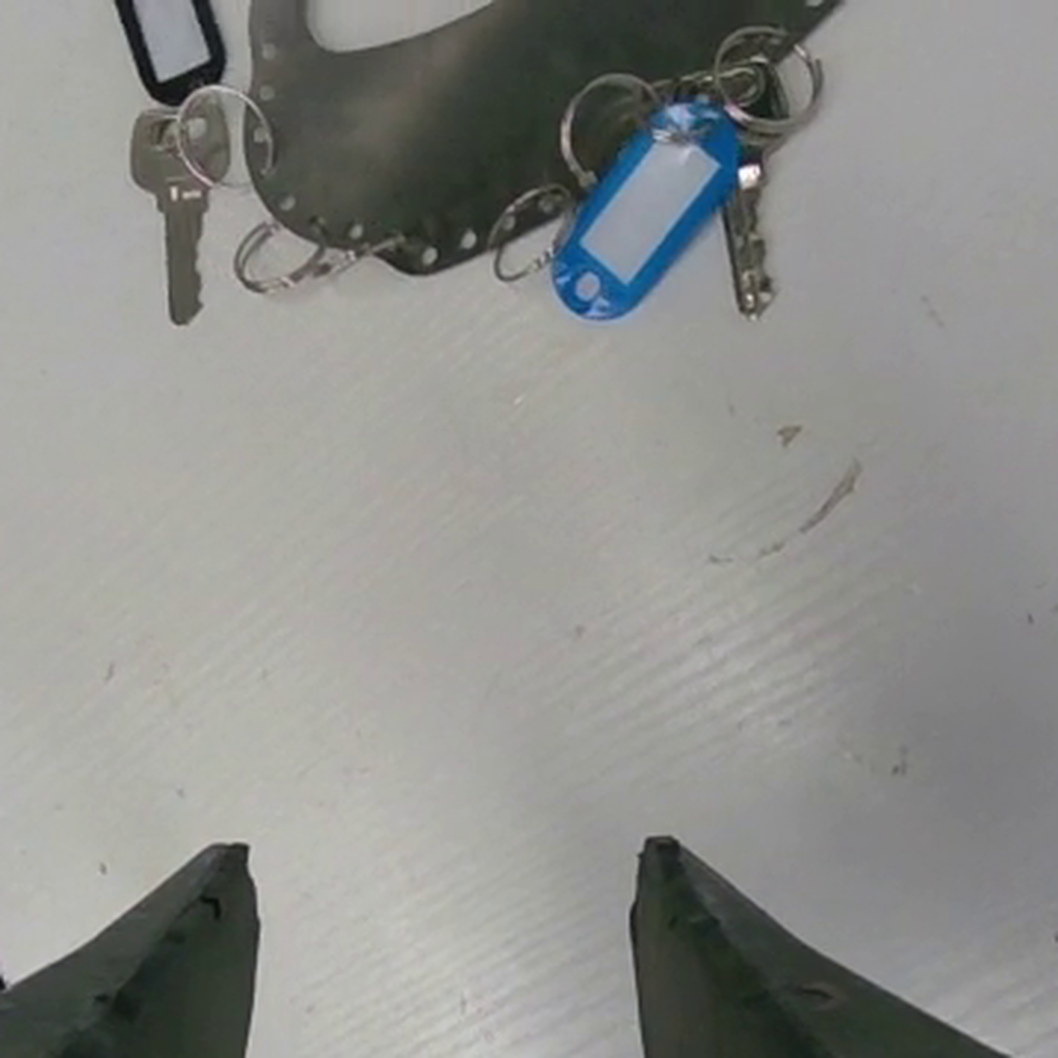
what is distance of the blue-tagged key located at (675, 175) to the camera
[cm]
About 27.3 cm
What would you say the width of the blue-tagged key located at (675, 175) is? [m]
About 0.023 m
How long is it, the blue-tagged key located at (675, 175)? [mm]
About 51 mm
